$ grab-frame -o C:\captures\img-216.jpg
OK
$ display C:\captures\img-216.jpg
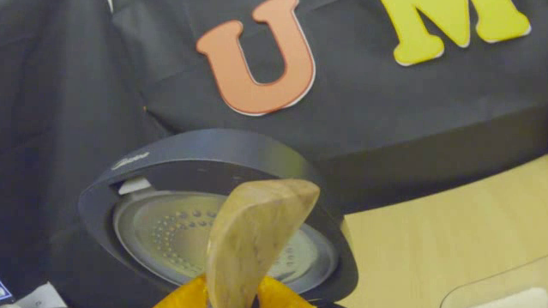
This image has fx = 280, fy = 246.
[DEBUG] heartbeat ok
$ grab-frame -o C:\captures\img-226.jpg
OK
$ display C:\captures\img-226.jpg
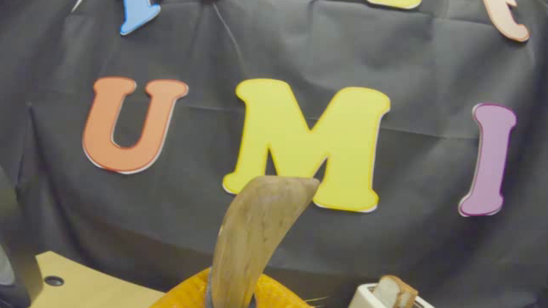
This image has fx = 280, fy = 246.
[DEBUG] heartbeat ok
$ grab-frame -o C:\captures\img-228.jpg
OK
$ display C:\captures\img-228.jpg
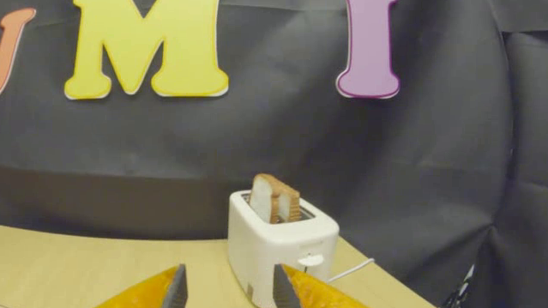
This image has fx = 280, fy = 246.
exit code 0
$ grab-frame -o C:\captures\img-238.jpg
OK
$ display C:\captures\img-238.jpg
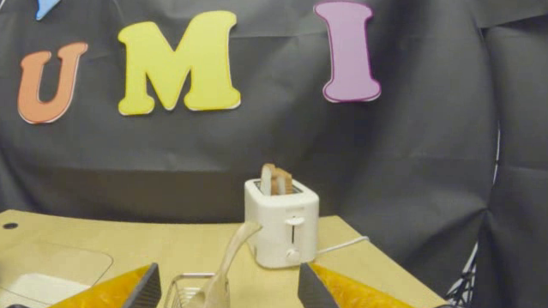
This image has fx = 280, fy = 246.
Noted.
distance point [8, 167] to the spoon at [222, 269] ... 41.3 in
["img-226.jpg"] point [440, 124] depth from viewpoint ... 23.2 in
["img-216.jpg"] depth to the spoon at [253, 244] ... 3.7 in
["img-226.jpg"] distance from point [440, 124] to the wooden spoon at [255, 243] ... 25.7 in
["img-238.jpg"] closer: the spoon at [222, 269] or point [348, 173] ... the spoon at [222, 269]
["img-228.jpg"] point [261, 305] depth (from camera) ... 13.9 in
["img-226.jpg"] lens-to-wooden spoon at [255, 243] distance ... 3.7 in
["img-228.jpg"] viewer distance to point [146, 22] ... 18.9 in
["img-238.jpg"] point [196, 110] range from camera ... 28.0 in
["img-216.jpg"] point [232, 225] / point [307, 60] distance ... 25.8 in
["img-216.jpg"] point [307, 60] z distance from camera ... 26.3 in
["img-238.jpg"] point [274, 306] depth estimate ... 14.8 in
